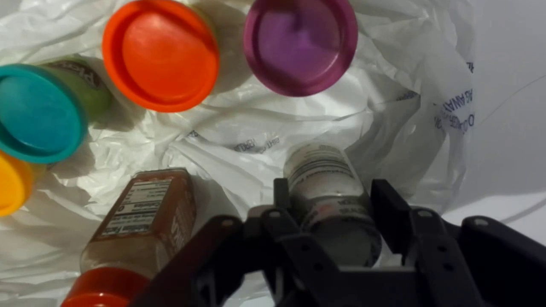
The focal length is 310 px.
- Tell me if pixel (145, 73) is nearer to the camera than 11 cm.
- no
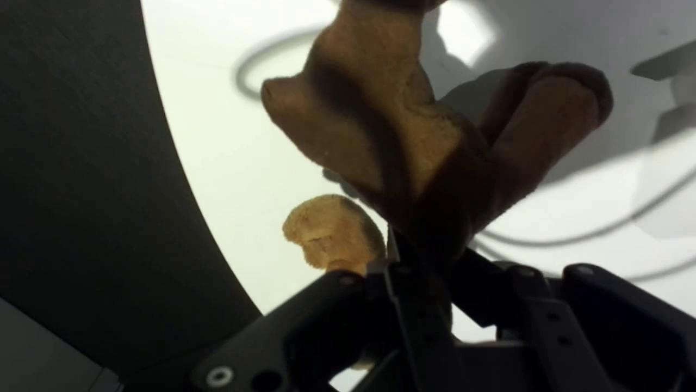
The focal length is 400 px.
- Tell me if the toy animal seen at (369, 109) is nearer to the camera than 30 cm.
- yes
